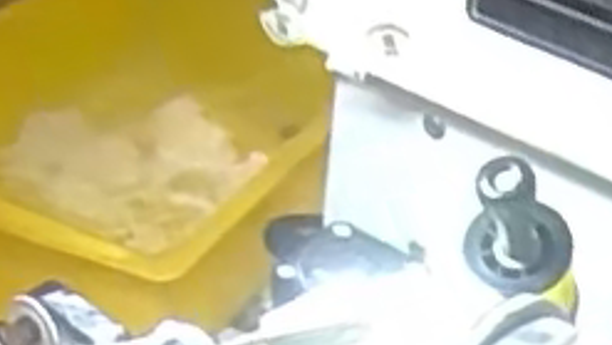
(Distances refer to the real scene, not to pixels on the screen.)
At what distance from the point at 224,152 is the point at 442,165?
224mm

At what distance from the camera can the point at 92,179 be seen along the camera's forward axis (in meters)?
0.616

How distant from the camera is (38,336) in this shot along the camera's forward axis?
0.410 m

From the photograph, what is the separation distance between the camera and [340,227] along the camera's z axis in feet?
1.611

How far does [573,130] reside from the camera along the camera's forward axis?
380mm

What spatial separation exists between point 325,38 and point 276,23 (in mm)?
20

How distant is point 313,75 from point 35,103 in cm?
13.2

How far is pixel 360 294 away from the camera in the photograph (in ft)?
1.671

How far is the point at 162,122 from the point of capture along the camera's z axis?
2.219 ft

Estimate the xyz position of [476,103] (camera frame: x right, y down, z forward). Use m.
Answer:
(0.048, -0.019, 0.399)

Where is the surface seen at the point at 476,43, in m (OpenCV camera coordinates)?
(0.046, -0.035, 0.386)

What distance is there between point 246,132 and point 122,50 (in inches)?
2.78

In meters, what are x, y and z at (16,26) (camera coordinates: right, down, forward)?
(-0.135, -0.068, 0.667)

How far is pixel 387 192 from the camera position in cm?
48.2

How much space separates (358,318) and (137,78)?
0.707ft

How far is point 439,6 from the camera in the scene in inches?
15.31

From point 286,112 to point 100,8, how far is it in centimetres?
10.1

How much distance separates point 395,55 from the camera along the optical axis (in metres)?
0.408
